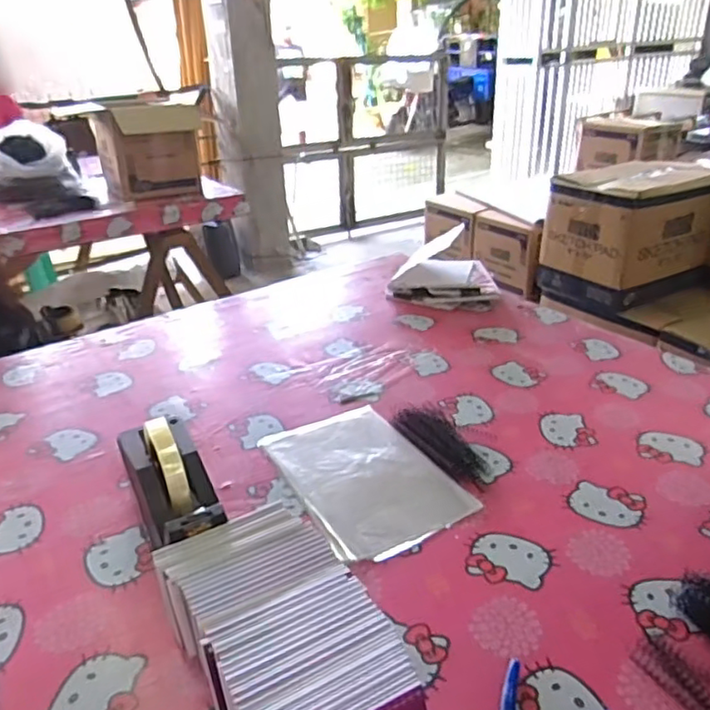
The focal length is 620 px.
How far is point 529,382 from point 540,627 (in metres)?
0.458

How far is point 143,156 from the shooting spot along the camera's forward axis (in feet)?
6.642

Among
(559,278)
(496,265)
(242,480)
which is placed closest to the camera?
(242,480)

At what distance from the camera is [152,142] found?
6.586 ft

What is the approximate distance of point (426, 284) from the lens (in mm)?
1237

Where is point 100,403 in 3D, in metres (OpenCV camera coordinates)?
(-0.389, 0.074, 0.942)

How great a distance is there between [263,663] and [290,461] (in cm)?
34.4

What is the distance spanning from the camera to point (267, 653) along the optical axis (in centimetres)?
47.6

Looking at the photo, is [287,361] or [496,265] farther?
[496,265]

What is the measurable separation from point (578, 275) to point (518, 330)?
40.86 inches

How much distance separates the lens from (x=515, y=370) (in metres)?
1.004

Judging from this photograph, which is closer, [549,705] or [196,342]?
[549,705]

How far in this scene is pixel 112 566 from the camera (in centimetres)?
65.0

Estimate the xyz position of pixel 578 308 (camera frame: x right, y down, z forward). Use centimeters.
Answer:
(75.2, -15.6, 207.9)

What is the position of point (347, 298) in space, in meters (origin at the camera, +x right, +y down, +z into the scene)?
(-0.015, -0.117, 1.290)

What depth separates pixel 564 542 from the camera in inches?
26.15

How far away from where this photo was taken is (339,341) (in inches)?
44.34

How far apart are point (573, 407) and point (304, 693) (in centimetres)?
60.2

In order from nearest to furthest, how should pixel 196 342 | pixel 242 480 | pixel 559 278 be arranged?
1. pixel 242 480
2. pixel 196 342
3. pixel 559 278

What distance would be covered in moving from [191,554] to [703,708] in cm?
44.4

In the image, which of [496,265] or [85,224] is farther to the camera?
[496,265]

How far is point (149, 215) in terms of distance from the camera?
197.4cm

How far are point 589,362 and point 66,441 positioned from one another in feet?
2.679
